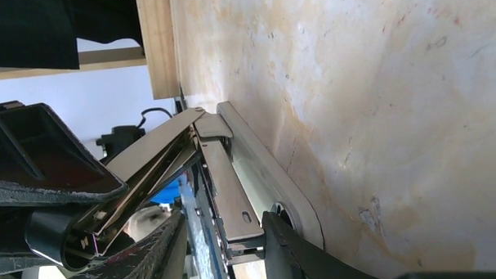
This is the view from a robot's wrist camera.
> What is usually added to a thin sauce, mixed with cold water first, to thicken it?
cornstarch
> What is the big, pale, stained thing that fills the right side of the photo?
a wooden surface
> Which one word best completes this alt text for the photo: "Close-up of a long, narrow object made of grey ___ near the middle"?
metal
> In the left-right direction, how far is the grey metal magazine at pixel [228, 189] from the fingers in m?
Right 0.001 m
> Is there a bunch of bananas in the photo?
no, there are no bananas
